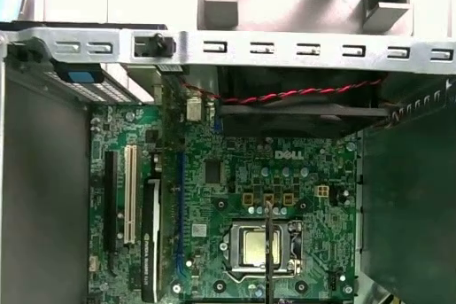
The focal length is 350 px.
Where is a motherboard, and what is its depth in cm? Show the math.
Position in the image: (183, 193)
Opposite edges: (90, 232), (354, 239)
Span in the image = √((354 − 90)² + (239 − 232)²) = 264 px
Physical span ≈ 24.2 cm
Depth = focal length × physical span ÷ span in the image = 350 × 24.2 ÷ 264 = 32.1 cm
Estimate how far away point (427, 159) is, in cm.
21.8
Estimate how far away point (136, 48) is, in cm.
16.4
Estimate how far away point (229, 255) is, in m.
0.317
